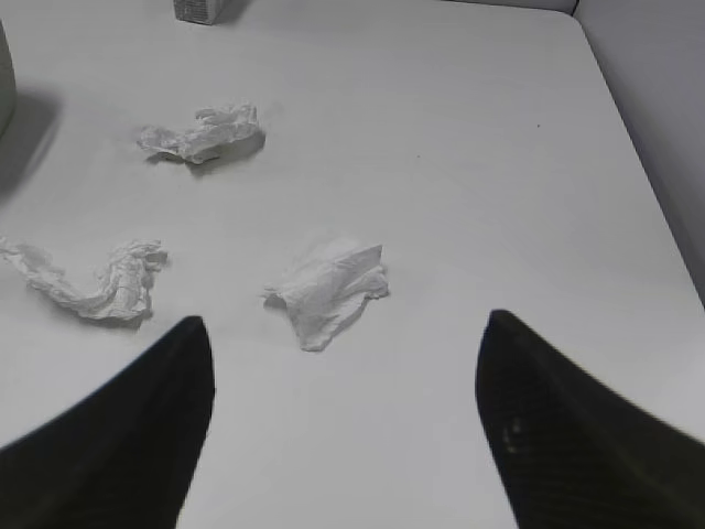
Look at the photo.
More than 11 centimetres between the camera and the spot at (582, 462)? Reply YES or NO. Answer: NO.
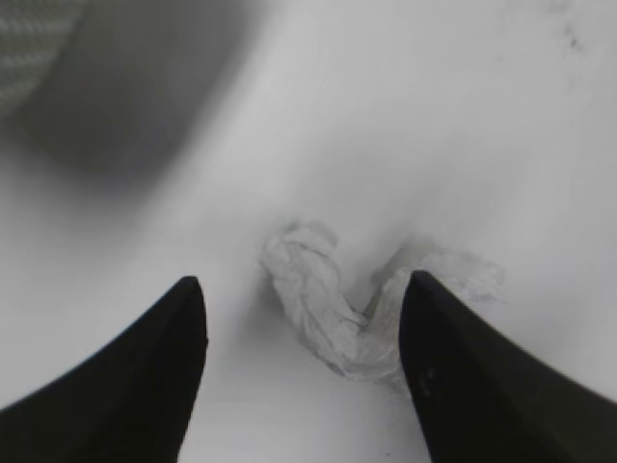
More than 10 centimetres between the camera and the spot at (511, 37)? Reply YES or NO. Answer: YES.
